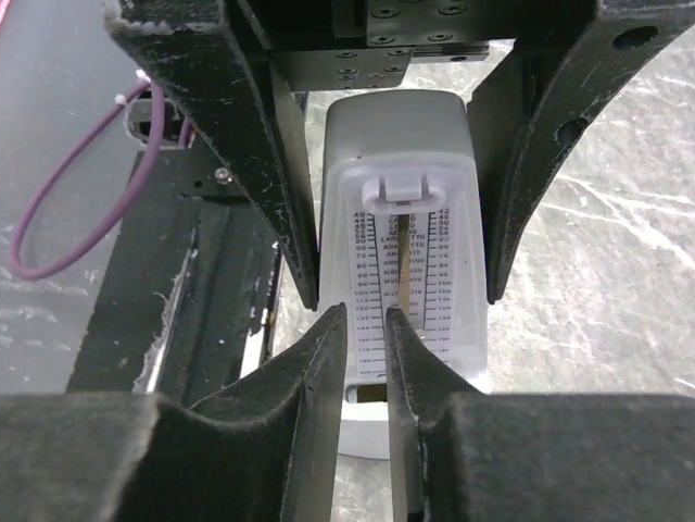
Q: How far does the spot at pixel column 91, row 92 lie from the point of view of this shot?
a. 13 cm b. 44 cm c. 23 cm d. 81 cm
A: b. 44 cm
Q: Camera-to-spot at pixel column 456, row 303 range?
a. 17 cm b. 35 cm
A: a. 17 cm
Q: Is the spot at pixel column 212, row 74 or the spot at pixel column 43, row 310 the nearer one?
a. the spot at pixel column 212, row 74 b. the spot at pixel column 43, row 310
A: a. the spot at pixel column 212, row 74
